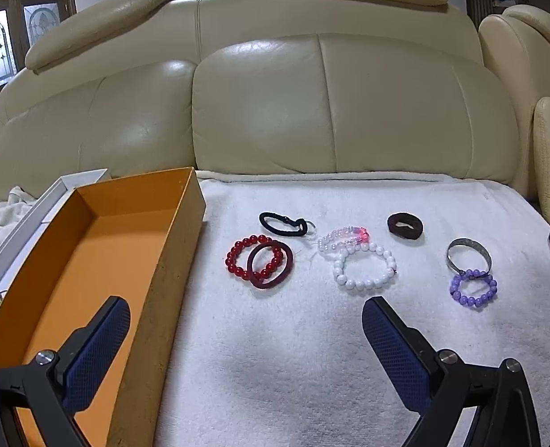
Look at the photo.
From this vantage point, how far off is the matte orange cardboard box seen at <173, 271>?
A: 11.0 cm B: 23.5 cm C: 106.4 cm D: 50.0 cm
B
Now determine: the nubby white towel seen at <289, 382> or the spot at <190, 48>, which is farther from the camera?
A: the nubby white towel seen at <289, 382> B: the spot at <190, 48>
B
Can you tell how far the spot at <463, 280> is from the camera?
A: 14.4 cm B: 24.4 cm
B
